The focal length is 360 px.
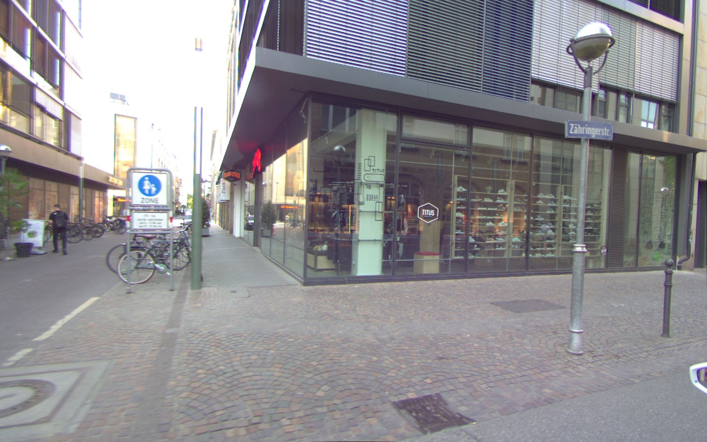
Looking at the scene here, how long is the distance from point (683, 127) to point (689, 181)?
73.1 inches

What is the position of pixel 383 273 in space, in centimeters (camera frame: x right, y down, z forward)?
(60, 107, 812)

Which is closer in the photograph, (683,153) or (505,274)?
(505,274)

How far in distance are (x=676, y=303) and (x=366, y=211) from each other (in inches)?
249

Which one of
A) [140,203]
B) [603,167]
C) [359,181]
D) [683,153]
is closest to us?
[140,203]

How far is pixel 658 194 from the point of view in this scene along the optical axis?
12.9 meters

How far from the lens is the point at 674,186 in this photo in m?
12.5

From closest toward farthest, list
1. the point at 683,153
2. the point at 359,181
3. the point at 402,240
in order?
the point at 359,181 < the point at 402,240 < the point at 683,153

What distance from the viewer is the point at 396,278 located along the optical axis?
8.23 metres

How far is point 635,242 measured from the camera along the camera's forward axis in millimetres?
11646

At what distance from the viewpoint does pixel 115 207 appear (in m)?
6.39

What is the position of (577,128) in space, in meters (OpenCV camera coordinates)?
(2.54, -1.05, 4.16)

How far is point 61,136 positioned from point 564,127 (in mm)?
31210

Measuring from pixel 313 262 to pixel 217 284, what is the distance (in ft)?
7.53

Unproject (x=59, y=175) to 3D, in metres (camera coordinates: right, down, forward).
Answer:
(-20.82, -3.23, 25.42)

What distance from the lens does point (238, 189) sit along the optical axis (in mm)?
20619

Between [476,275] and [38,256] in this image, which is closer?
[476,275]

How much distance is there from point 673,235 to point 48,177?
107ft

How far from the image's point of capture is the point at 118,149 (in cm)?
5970

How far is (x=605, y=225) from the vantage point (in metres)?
11.1

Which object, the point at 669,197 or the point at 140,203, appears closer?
the point at 140,203

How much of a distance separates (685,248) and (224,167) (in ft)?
65.0

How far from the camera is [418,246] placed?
1020 centimetres
